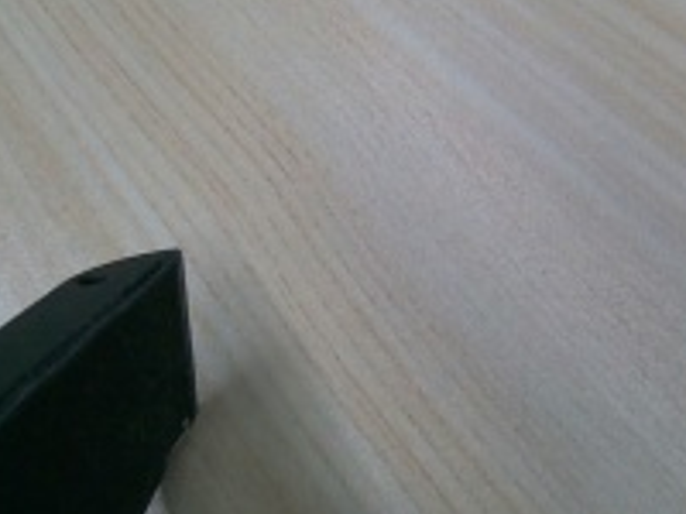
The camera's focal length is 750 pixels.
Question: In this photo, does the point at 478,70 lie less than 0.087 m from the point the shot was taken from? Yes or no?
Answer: no

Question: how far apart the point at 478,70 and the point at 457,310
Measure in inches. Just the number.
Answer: 1.7

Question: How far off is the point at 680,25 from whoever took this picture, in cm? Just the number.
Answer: 11.7

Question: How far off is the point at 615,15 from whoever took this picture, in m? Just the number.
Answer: 0.120

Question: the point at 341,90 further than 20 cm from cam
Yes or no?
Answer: no

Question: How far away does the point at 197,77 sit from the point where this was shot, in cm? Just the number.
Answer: 12.8

